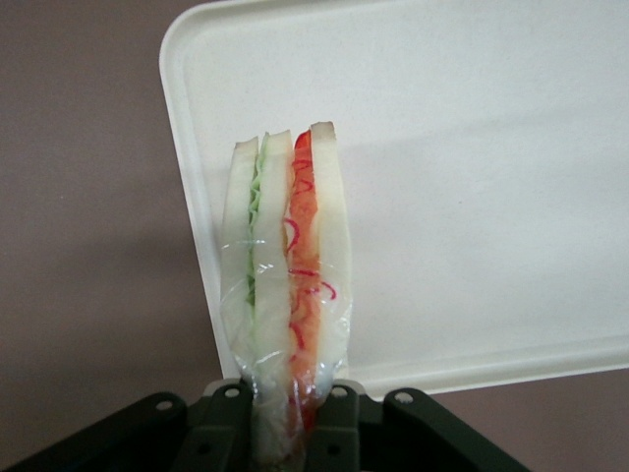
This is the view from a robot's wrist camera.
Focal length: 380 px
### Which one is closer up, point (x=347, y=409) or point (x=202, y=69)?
point (x=347, y=409)

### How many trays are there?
One

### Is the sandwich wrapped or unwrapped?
Wrapped in clear plastic

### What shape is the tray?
Rectangle with rounded corners

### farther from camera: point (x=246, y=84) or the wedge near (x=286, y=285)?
point (x=246, y=84)

